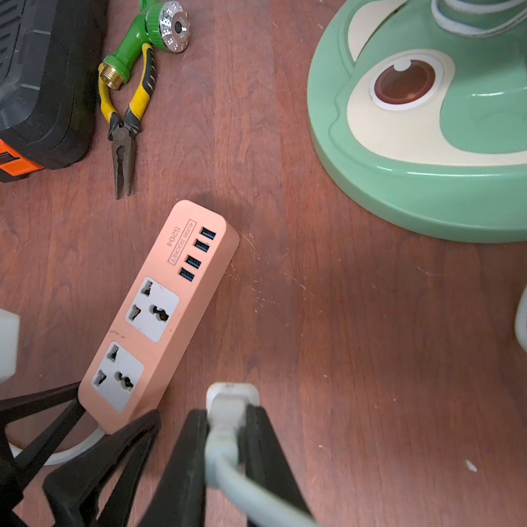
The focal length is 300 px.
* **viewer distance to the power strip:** 8.5 in.
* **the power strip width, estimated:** 2.2 in.
